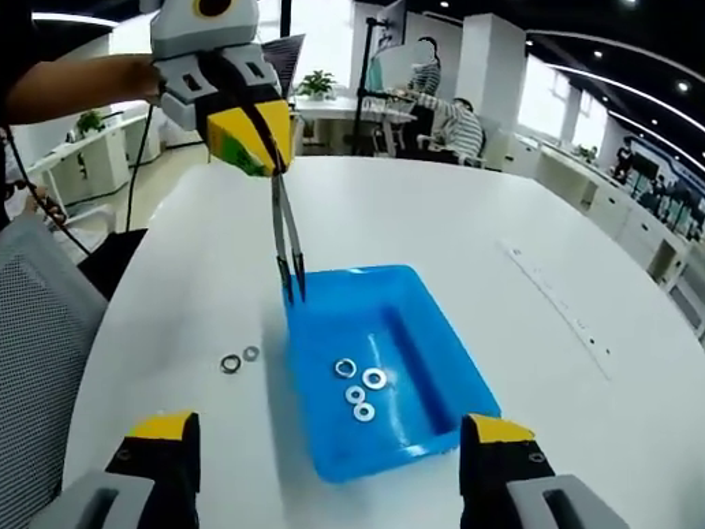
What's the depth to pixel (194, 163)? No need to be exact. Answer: About 118 in
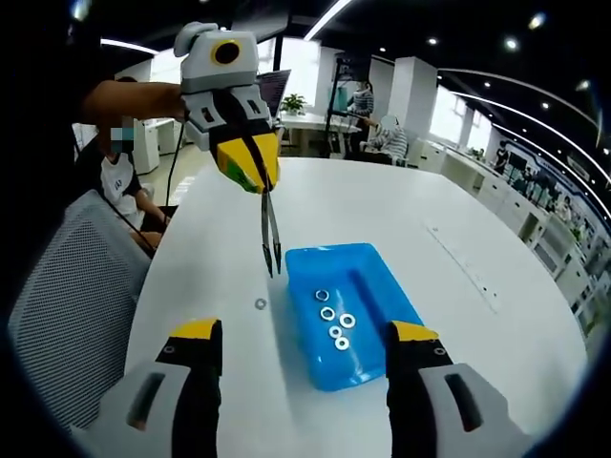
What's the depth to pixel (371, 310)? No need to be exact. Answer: About 9 in
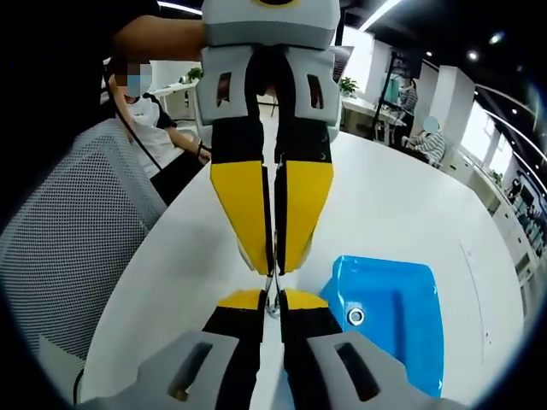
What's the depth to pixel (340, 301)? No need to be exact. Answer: About 4 in
